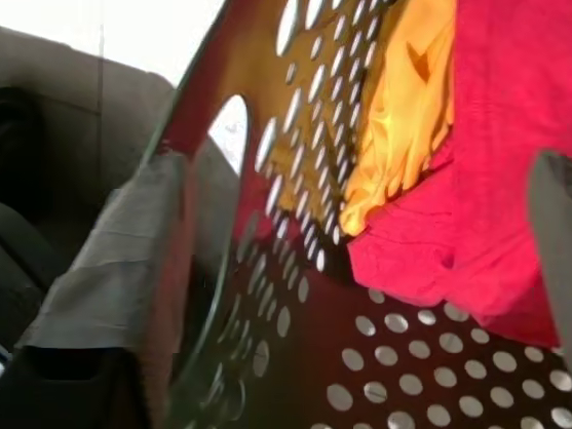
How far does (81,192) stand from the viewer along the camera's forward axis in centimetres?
60.3

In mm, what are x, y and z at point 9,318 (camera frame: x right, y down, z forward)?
(-156, 58, 380)

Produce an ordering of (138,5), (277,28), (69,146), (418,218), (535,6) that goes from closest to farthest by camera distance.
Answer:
(277,28) → (535,6) → (418,218) → (138,5) → (69,146)

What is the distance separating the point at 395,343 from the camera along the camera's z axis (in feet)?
1.231

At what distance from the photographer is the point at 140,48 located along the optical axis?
1.681ft

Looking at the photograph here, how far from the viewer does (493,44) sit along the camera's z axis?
1.053ft

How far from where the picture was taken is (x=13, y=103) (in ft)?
1.756

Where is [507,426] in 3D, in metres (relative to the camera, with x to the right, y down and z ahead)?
(0.108, 0.103, 0.321)

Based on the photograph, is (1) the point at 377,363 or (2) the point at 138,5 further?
(2) the point at 138,5

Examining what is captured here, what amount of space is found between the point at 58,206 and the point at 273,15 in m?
0.486

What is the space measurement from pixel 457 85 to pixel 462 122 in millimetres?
20

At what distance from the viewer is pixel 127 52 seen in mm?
517

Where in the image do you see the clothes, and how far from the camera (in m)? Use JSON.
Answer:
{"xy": [571, 84], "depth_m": 0.322}

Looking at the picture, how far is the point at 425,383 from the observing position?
34.7cm

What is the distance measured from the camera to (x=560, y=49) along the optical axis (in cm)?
31.8

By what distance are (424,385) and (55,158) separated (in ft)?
1.289

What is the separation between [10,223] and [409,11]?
0.879 feet

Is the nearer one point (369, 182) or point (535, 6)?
point (535, 6)
